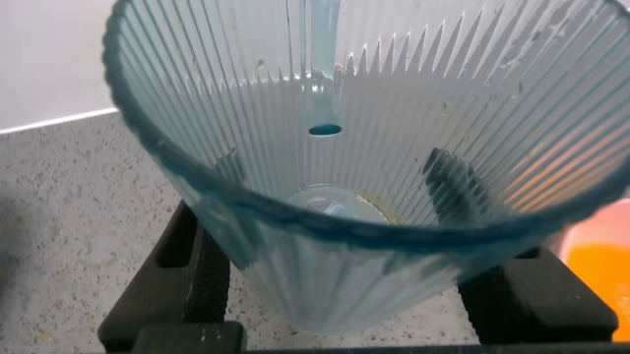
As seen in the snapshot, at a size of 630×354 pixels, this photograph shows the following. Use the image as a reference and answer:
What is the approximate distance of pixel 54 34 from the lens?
0.248 m

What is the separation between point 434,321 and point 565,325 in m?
0.173

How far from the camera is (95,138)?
0.968 ft

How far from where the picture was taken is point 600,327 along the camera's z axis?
0.060m

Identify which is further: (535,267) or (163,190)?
(163,190)

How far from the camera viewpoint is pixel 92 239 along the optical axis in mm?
243

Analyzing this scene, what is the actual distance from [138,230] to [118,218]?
0.83 inches

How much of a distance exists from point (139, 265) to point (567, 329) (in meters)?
0.247

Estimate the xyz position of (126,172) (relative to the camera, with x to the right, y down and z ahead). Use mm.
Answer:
(-159, -3, 275)

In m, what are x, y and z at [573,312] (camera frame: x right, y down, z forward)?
(0.053, 0.027, 0.063)

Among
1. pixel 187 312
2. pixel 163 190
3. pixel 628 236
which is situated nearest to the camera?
pixel 187 312

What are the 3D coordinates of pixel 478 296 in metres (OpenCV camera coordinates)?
(0.044, 0.031, 0.081)

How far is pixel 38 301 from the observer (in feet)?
0.713

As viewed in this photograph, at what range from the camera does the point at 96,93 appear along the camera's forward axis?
0.971 feet

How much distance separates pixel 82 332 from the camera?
208 mm

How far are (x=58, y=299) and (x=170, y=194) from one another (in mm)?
103

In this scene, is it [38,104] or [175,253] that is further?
[38,104]

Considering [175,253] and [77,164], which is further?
[77,164]

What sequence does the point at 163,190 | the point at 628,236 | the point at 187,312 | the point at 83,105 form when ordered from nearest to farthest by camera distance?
the point at 187,312 < the point at 628,236 < the point at 163,190 < the point at 83,105

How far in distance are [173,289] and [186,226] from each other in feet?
0.062

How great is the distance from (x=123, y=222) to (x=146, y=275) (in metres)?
0.212

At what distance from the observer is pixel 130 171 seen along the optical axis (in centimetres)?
27.6

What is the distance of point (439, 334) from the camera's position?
21.1cm
